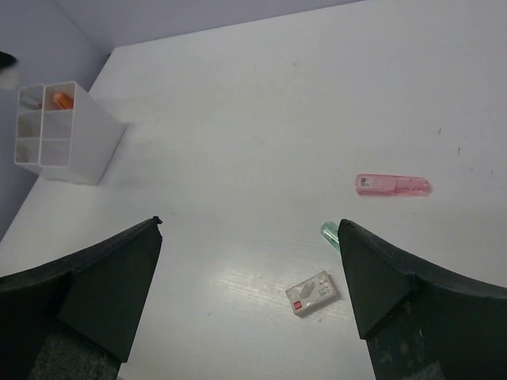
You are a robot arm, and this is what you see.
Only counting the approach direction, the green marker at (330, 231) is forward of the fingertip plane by 0.126 meters.
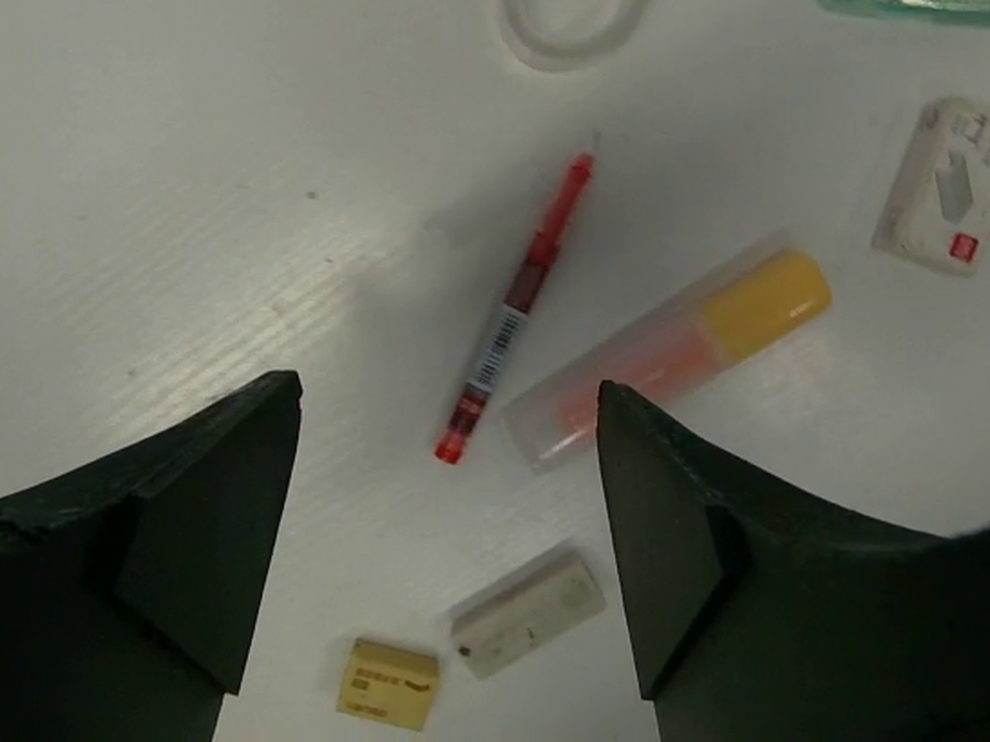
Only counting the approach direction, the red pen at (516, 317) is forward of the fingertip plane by 0.070 meters.
